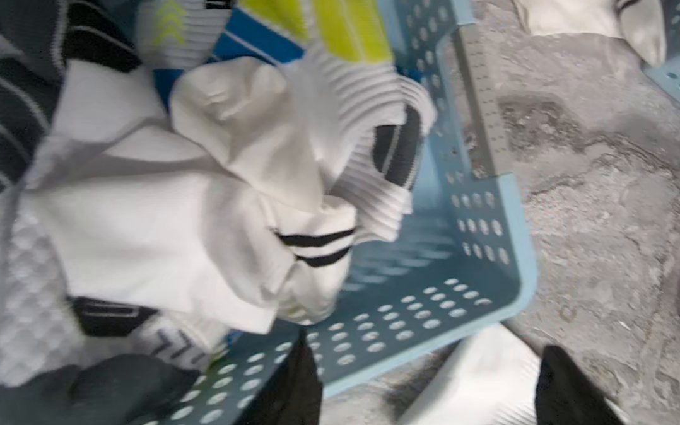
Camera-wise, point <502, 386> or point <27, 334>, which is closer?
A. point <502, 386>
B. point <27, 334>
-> B.
